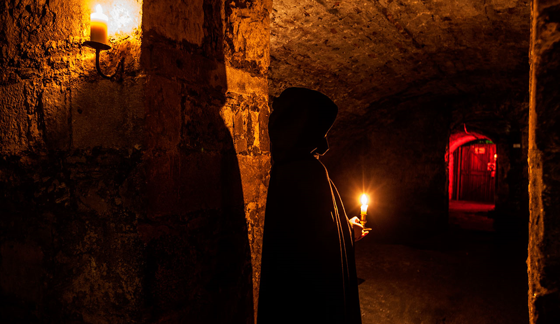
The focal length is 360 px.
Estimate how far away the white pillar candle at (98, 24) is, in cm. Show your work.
Opposite edges: (99, 4), (99, 42)
Actual span ≈ 15.0 cm
Apparent span = 42 − 4 = 38 px
Distance from the camera = focal length × actual span ÷ apparent span = 360 × 15.0 ÷ 38 = 142.1 cm
